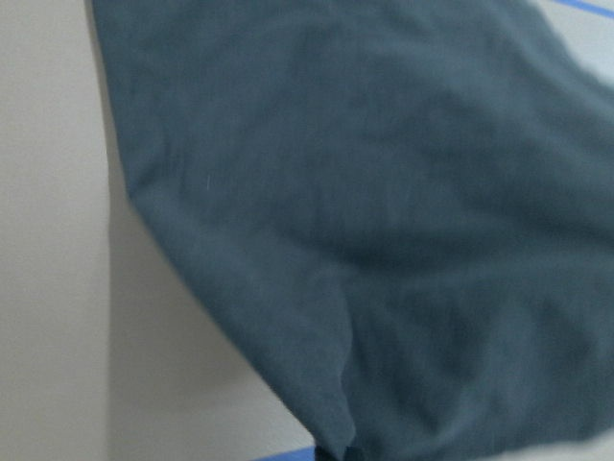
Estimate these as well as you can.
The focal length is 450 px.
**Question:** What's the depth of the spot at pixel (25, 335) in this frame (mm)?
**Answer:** 249mm.

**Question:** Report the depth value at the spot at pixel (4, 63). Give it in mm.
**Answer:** 266mm.

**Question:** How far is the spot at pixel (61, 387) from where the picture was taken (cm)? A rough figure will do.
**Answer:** 25cm.

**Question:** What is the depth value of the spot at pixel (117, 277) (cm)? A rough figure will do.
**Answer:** 28cm.

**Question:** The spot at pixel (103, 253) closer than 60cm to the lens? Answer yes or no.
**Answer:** Yes.

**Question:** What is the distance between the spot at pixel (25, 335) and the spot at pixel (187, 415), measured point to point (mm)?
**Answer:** 105mm.

